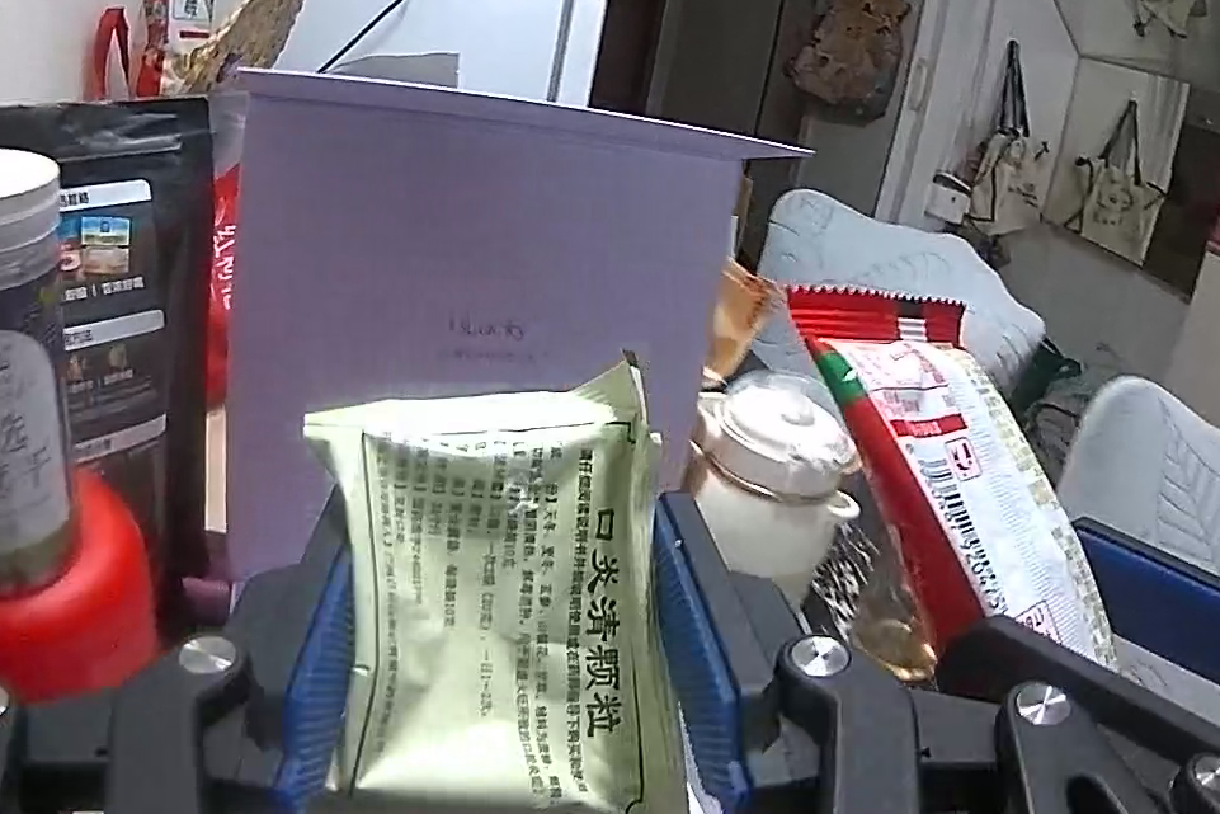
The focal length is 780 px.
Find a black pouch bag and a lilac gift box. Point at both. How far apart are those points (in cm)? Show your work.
Black pouch bag: at (137, 159), depth ≈ 29.2 cm
Lilac gift box: at (427, 240), depth ≈ 32.1 cm
Difference in the image plane ≈ 12.3 cm
Depth difference = 32.1 - 29.2 = 2.9 cm
Total distance = √(difference in the image plane² + depth difference²) = √(12.3² + 2.9²) = 12.6 cm
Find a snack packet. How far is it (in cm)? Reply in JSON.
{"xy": [510, 715], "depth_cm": 9.6}
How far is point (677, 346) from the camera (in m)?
0.363
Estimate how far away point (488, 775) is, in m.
0.090
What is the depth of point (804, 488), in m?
0.372
